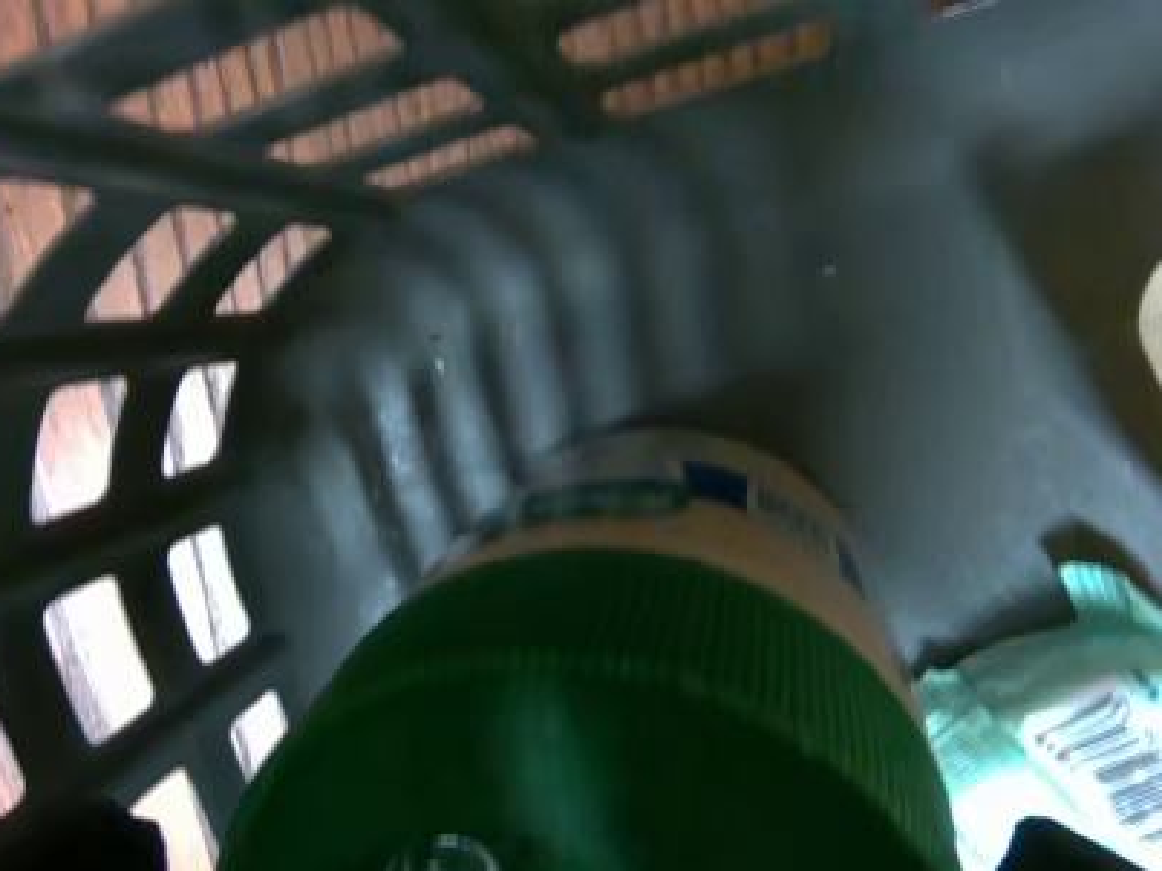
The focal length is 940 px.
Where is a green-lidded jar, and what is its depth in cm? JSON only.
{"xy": [592, 832], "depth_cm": 7.2}
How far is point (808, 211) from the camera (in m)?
0.129
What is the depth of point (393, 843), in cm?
7.7
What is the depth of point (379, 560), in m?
0.161
